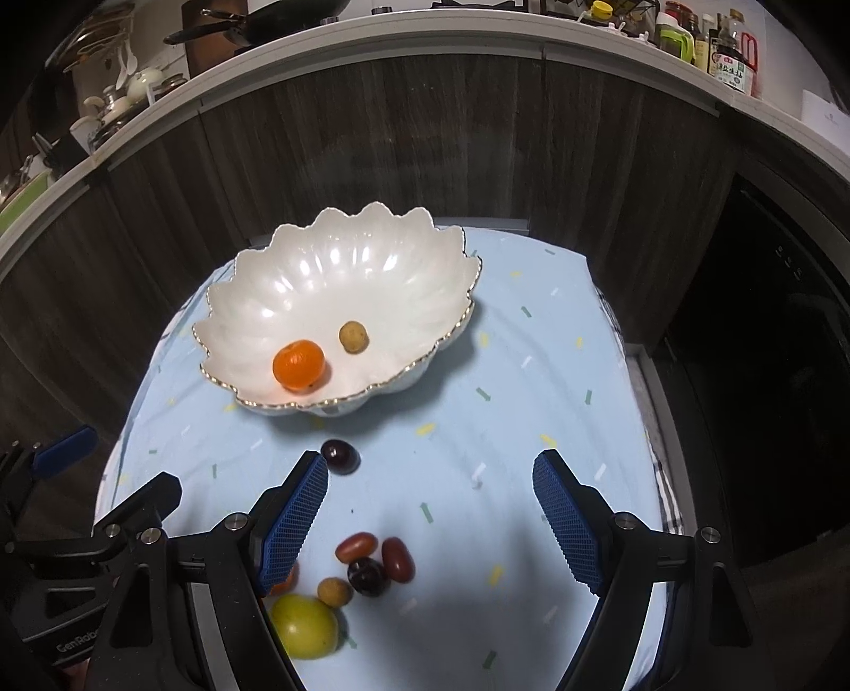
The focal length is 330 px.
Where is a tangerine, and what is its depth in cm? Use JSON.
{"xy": [299, 365], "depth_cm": 25.7}
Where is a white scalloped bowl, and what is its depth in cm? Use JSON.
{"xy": [404, 261], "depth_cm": 36.0}
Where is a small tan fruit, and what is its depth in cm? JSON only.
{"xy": [354, 336], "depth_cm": 29.4}
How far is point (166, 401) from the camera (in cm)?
28.2
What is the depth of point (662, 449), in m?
0.68
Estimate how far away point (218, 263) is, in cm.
63.6
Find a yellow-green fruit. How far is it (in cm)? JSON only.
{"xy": [304, 626], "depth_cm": 13.7}
